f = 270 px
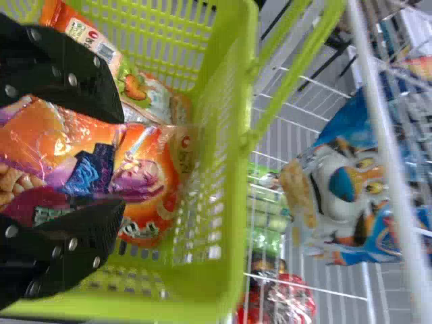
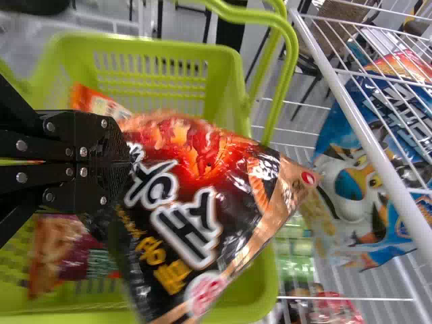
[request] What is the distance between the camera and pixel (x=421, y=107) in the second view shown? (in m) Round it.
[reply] 0.35
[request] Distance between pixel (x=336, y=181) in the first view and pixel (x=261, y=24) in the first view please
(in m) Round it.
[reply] 1.99
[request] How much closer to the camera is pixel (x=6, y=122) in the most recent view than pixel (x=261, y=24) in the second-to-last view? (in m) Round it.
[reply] 1.96
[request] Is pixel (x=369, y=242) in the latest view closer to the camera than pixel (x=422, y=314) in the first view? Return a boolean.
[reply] false
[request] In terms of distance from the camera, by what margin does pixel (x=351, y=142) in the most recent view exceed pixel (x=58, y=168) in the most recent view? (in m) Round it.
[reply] 0.31
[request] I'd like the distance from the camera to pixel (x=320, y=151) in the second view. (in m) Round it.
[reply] 0.48
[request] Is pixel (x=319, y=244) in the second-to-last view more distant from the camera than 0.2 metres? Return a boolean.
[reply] true
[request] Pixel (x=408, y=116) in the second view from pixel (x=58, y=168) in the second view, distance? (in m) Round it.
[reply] 0.42
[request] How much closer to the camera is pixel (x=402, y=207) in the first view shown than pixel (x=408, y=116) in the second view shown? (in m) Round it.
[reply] 0.19
